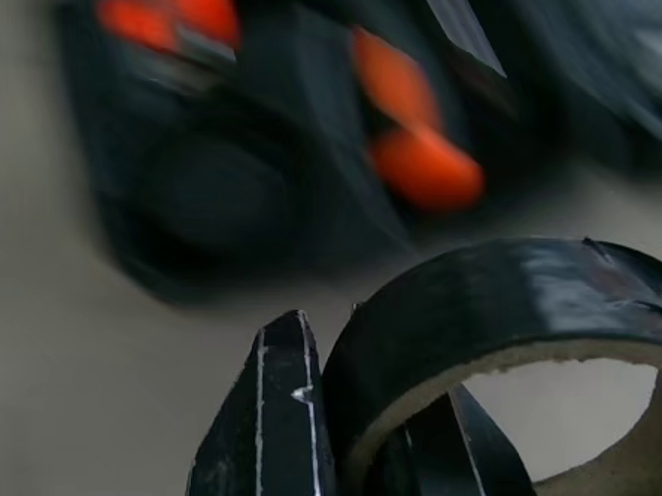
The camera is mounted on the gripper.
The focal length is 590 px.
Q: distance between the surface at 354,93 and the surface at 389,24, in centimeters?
Approximately 2.7 centimeters.
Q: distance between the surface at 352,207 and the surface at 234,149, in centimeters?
Approximately 3.4 centimeters.
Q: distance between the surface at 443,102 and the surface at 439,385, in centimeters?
Approximately 11.8 centimeters.
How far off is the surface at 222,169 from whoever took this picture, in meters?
Approximately 0.151 meters.
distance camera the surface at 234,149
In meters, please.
Approximately 0.153 meters.
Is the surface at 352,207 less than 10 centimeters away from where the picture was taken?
No.
